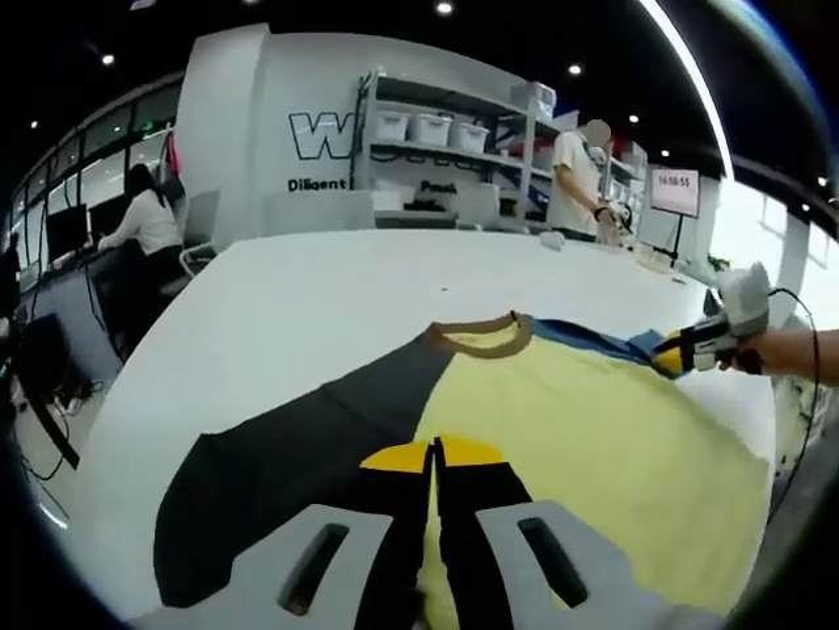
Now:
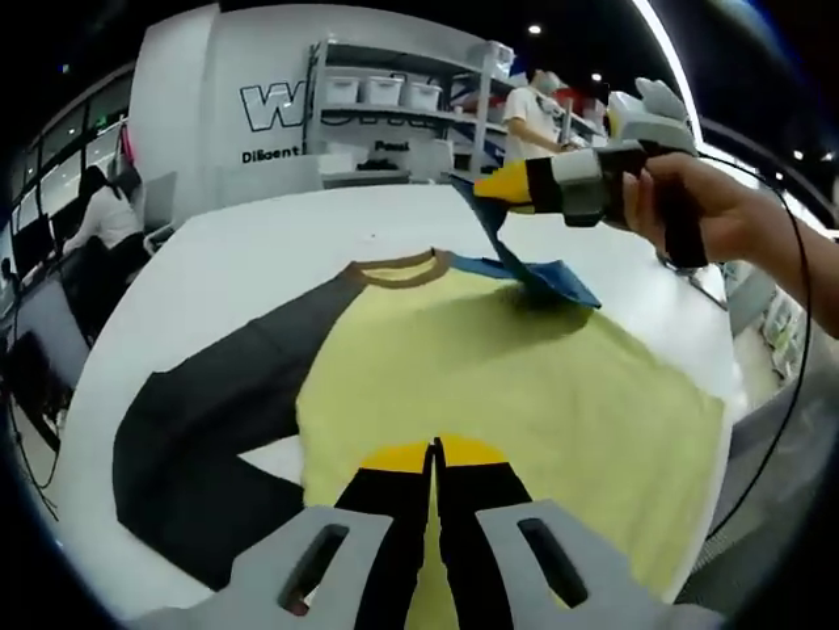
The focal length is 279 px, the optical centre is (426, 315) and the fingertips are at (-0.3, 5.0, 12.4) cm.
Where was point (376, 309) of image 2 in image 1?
[470, 381]
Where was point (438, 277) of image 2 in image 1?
[524, 346]
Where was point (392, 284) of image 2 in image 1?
[481, 352]
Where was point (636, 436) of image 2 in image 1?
[701, 502]
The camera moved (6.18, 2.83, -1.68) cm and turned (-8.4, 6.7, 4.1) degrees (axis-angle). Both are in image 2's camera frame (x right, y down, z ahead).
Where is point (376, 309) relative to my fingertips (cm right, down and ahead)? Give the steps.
Same point in image 1: (470, 381)
Lens distortion: small
Corrected for the turn = (470, 381) rotated by (8.4, -6.7, -4.1) degrees = (439, 336)
Shift in x = 439 - 376 = 63 px
Pixels from centre = 439 - 426 = 13 px
Depth = (focal length * move right - pixels from centre * move ahead) / shift = (279 * 6.18 - 13 * (-1.68)) / 63 = (1724.22 - (-21.84)) / 63 = 1746.06 / 63 = 27.7 cm
Right of the camera = (x - centre x) * depth / focal length = (376 - 426) * 27.7 / 279 = -5.0 cm
Down from the camera = (y - centre y) * depth / focal length = (309 - 315) * 27.7 / 279 = -0.6 cm
From the fingertips = (right, down, depth) - fingertips = (-5.0, -0.6, 27.7) - (-0.3, 5.0, 12.4) = (-4.7, -5.6, 15.3) cm
Would closing now pinch that exact spot? no
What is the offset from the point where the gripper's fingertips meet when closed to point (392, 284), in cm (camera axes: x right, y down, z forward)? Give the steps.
Same point in image 1: (481, 352)
Lens distortion: small
Corrected for the turn = (481, 352) rotated by (8.4, -6.7, -4.1) degrees = (448, 308)
Shift in x = 448 - 392 = 56 px
Pixels from centre = 448 - 426 = 22 px
Depth = (focal length * move right - pixels from centre * move ahead) / shift = (279 * 6.18 - 22 * (-1.68)) / 56 = (1724.22 - (-36.96)) / 56 = 1761.18 / 56 = 31.4 cm
Right of the camera = (x - centre x) * depth / focal length = (392 - 426) * 31.4 / 279 = -3.8 cm
Down from the camera = (y - centre y) * depth / focal length = (284 - 315) * 31.4 / 279 = -3.5 cm
From the fingertips = (right, down, depth) - fingertips = (-3.8, -3.5, 31.4) - (-0.3, 5.0, 12.4) = (-3.5, -8.5, 19.0) cm
Would closing now pinch that exact spot? no
